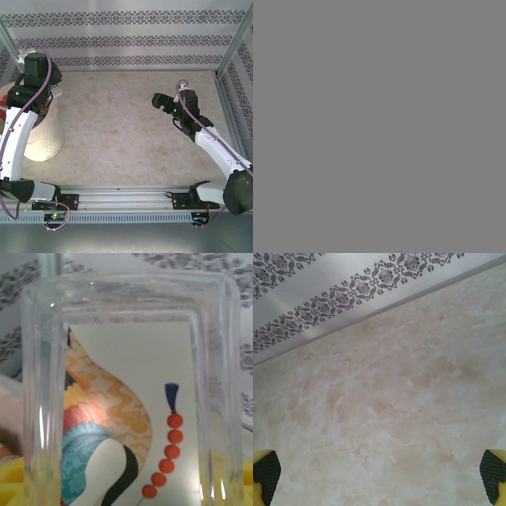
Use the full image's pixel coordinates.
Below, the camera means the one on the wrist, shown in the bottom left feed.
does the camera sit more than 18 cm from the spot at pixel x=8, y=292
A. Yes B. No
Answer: A
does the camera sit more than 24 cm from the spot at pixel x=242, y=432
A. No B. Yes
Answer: B
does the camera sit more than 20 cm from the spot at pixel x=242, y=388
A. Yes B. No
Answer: A
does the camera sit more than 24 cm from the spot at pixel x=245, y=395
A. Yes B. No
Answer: A
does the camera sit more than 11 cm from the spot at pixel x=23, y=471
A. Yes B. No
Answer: B
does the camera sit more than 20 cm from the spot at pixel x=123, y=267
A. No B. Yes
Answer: B
